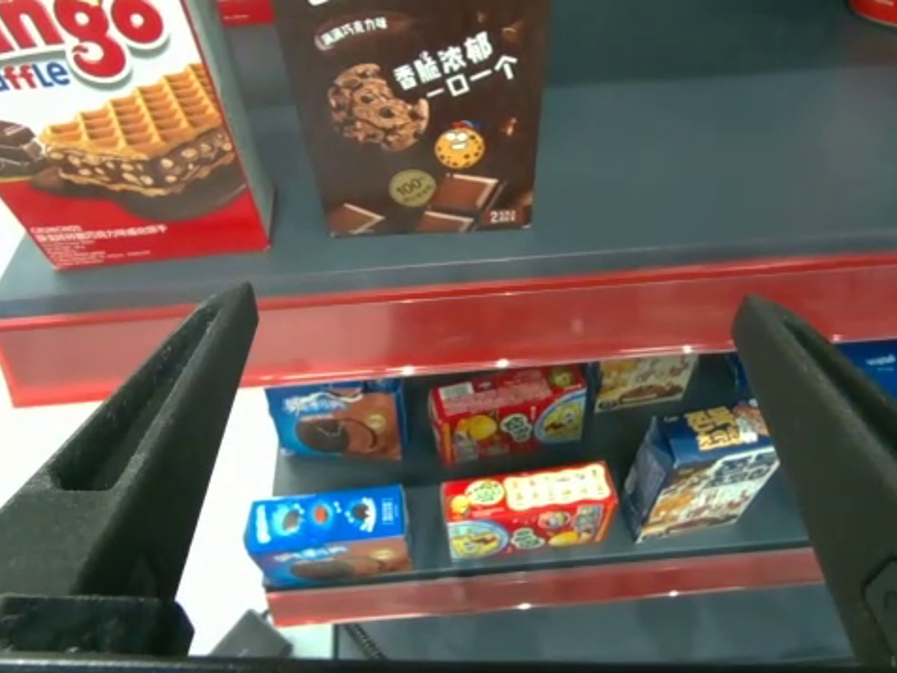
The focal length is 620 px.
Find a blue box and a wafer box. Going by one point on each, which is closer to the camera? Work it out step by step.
Blue box: at (322, 536), depth ≈ 47.1 cm
Wafer box: at (110, 149), depth ≈ 20.7 cm
Comparison: 20.7 < 47.1
Closer to the camera: wafer box
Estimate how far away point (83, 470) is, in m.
0.083
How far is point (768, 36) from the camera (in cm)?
32.7
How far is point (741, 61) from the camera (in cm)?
31.3
